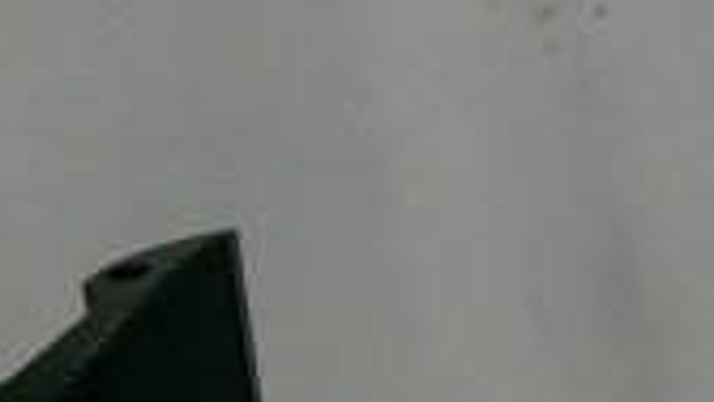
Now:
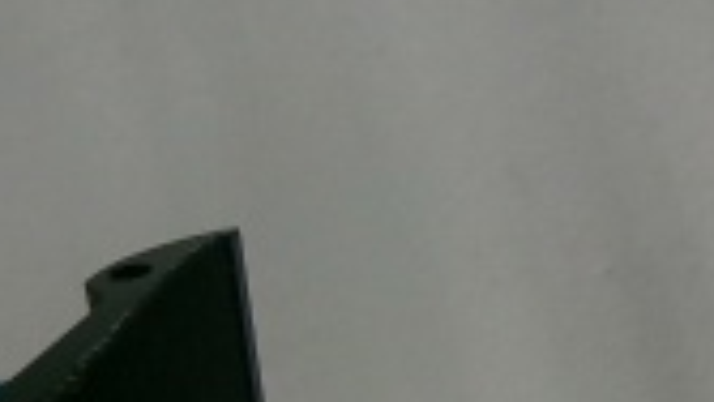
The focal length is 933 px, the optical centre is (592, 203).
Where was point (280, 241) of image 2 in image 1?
[306, 345]
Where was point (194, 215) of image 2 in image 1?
hidden
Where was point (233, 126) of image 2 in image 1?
[272, 230]
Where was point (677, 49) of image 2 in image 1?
[695, 203]
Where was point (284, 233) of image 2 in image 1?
[310, 338]
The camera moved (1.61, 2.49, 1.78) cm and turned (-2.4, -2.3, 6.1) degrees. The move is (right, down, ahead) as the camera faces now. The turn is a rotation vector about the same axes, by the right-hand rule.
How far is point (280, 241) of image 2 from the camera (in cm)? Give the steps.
In image 1: (306, 345)
Lens distortion: small
With the camera's turn undone = (306, 345) rotated by (2.4, 2.3, -6.1) degrees = (362, 331)
Shift in y = 331 - 241 = 90 px
Pixels from centre = 331 - 203 = 128 px
Depth = (focal length * move down - pixels from centre * move ahead) / shift = (933 * 2.49 - 128 * 1.78) / 90 = (2323.17 - 227.84) / 90 = 2095.33 / 90 = 23.3 cm
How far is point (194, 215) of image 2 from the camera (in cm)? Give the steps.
In image 1: hidden, so can't triangulate
Depth ~ 23.1 cm
